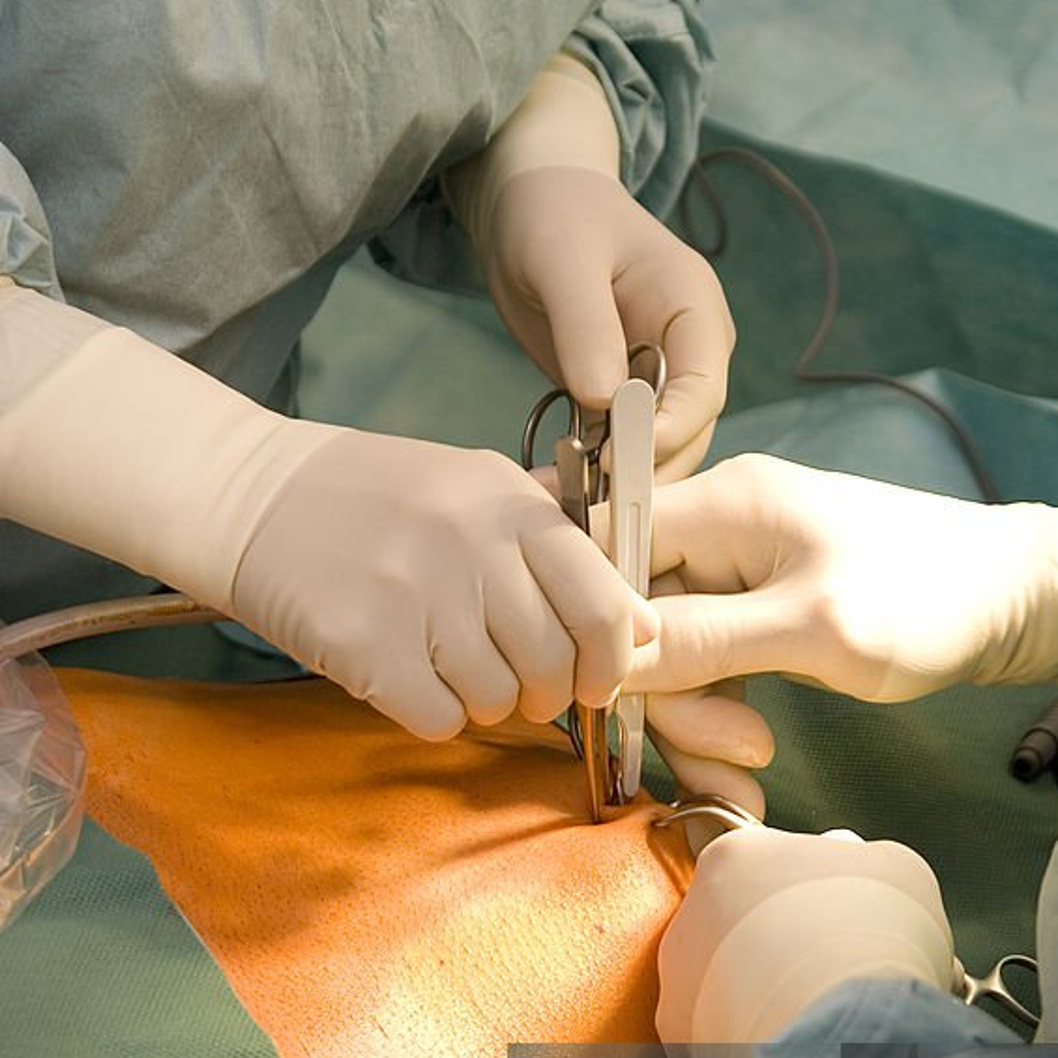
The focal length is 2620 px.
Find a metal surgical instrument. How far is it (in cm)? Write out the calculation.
Location: (624, 547)
Edge pixels: (609, 815), (631, 351)
Size in pixels = √((631 - 609)² + (815 - 351)²) = 465 px
Actual size ≈ 13.5 cm
Depth = focal length · actual size / size in pixels = 2620 · 13.5 / 465 = 76.1 cm
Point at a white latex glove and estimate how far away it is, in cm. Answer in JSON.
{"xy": [877, 583], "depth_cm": 80.7}
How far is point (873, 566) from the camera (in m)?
0.810
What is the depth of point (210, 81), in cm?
78.0
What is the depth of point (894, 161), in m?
1.130
